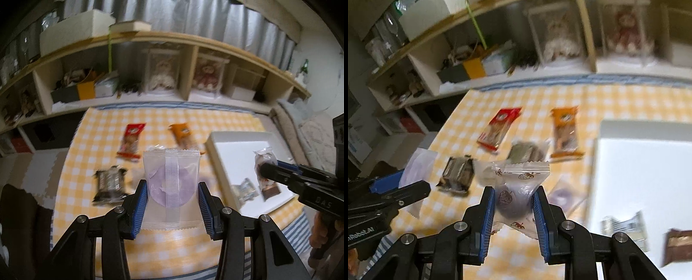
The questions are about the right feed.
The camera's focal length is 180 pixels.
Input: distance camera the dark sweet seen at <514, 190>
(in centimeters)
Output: 11.7 cm.
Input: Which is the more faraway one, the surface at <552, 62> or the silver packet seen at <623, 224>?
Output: The surface at <552, 62>.
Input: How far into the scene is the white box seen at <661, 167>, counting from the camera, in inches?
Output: 9.4 in.
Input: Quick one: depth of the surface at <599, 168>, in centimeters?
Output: 28.3 cm.
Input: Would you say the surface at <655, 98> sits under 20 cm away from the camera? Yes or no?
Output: No.
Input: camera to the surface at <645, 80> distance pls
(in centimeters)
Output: 36.3 cm.
